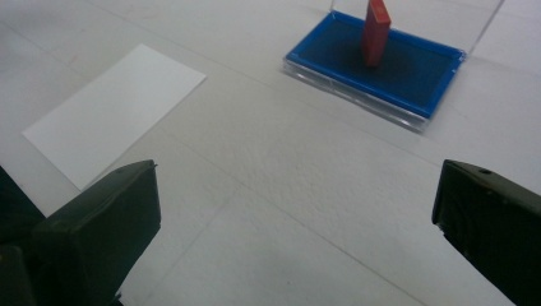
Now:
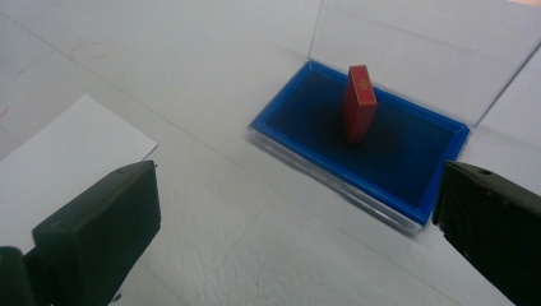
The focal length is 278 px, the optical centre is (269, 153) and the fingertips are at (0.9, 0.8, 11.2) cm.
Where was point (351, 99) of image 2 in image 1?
[370, 22]
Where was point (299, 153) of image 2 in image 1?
[327, 74]
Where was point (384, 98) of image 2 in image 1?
[395, 35]
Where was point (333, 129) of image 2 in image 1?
[354, 57]
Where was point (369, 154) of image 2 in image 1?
[384, 73]
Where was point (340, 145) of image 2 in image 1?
[360, 68]
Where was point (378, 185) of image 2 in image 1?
[392, 93]
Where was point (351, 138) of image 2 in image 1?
[369, 61]
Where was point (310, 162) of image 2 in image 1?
[336, 80]
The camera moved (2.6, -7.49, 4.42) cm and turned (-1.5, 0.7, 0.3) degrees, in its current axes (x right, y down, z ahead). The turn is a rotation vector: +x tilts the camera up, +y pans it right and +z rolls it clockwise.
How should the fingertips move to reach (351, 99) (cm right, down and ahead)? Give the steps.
In image 1: (370, 22)
Lens distortion: small
With the camera's turn undone = (370, 22) rotated by (1.5, -0.7, -0.3) degrees = (367, 13)
Parallax in y = 13 - 99 = -86 px
Pixels from centre = 13 - 153 = -140 px
Depth = (focal length · move down - pixels from centre · move ahead) / parallax = (278 · (-7.49) - (-140) · 4.42) / (-86) = (-2082.22 - (-618.8)) / (-86) = -1463.42 / (-86) = 17.0 cm
Right of the camera = (x - centre x) · depth / focal length = (351 - 269) · 17.0 / 278 = 5.0 cm
Down from the camera = (y - centre y) · depth / focal length = (99 - 153) · 17.0 / 278 = -3.3 cm
From the fingertips = (right, down, depth) - fingertips = (5.0, -3.3, 17.0) - (0.9, 0.8, 11.2) = (4.1, -4.1, 5.8) cm
Would closing now pinch that exact spot? no
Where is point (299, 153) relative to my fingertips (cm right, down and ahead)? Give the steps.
In image 1: (327, 74)
Lens distortion: small
With the camera's turn undone = (327, 74) rotated by (1.5, -0.7, -0.3) degrees = (323, 66)
Parallax in y = 66 - 153 = -87 px
Pixels from centre = 66 - 153 = -87 px
Depth = (focal length · move down - pixels from centre · move ahead) / parallax = (278 · (-7.49) - (-87) · 4.42) / (-87) = (-2082.22 - (-384.54)) / (-87) = -1697.68 / (-87) = 19.5 cm
Right of the camera = (x - centre x) · depth / focal length = (299 - 269) · 19.5 / 278 = 2.1 cm
Down from the camera = (y - centre y) · depth / focal length = (153 - 153) · 19.5 / 278 = 0.0 cm
From the fingertips = (right, down, depth) - fingertips = (2.1, 0.0, 19.5) - (0.9, 0.8, 11.2) = (1.2, -0.8, 8.3) cm
Would closing now pinch that exact spot? no
